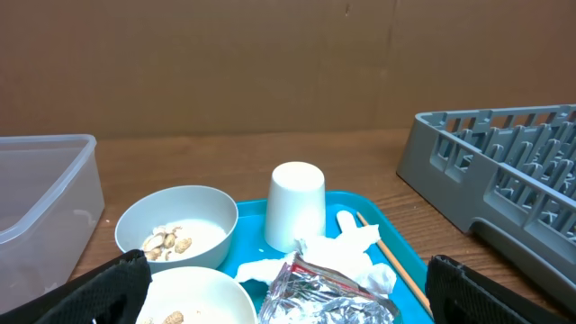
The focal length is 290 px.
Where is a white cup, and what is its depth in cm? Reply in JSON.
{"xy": [297, 203], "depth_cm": 30.4}
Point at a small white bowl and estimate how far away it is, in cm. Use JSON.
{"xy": [194, 291], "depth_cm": 24.8}
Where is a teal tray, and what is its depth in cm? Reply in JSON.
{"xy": [250, 248], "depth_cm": 33.0}
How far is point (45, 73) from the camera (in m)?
0.496
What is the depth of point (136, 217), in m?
0.315
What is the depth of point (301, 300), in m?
0.207
